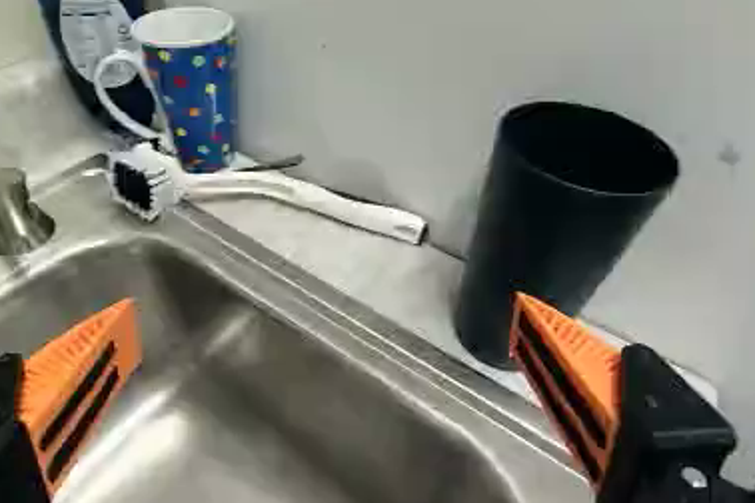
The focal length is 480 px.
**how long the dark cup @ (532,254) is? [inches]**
About 6.8 inches.

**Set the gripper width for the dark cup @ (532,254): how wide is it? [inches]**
About 3.2 inches.

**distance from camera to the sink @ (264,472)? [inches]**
About 17.9 inches.

